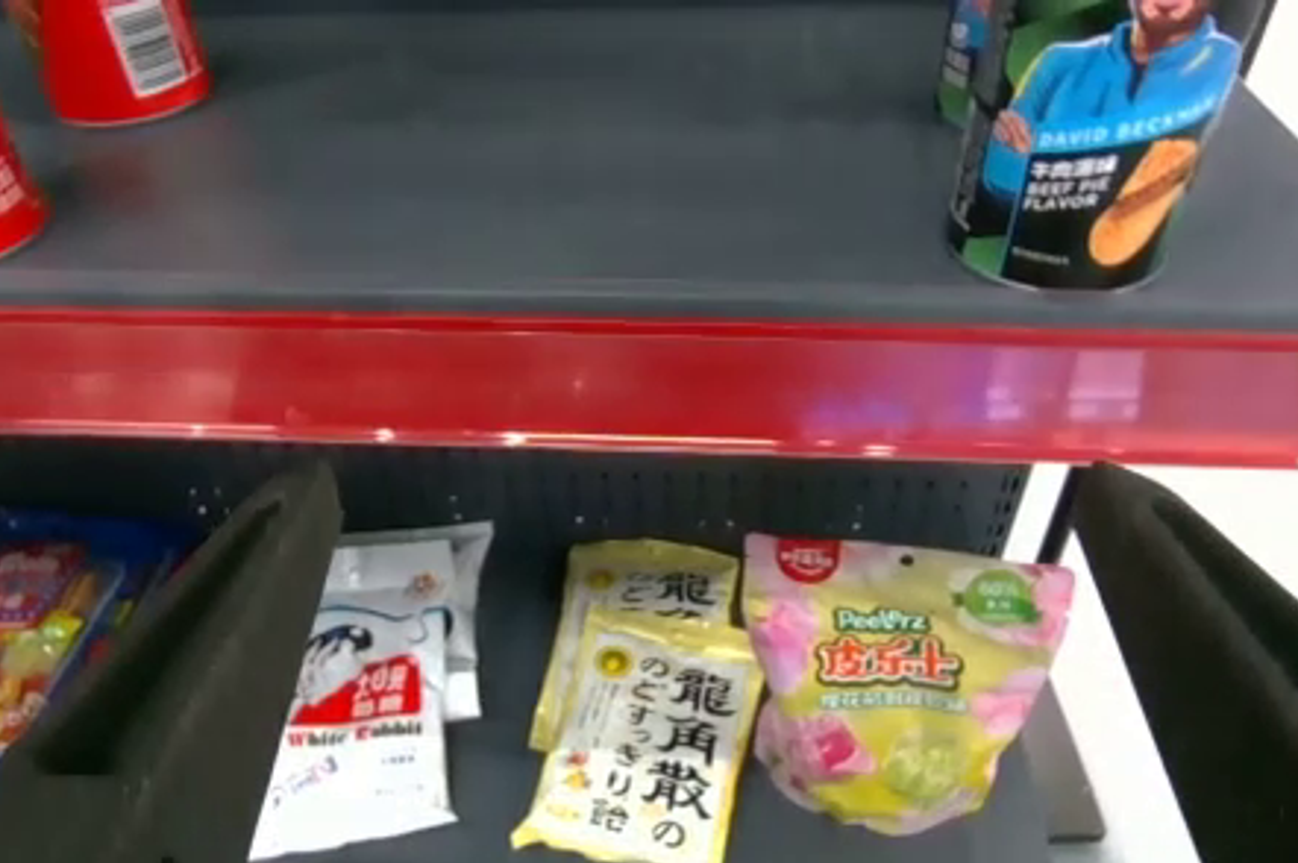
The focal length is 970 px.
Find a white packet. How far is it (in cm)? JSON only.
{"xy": [359, 767], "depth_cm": 63.8}
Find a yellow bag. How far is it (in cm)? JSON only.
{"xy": [635, 802], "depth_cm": 61.8}
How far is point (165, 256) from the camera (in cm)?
31.6
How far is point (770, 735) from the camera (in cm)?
63.1
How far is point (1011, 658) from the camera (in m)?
0.53
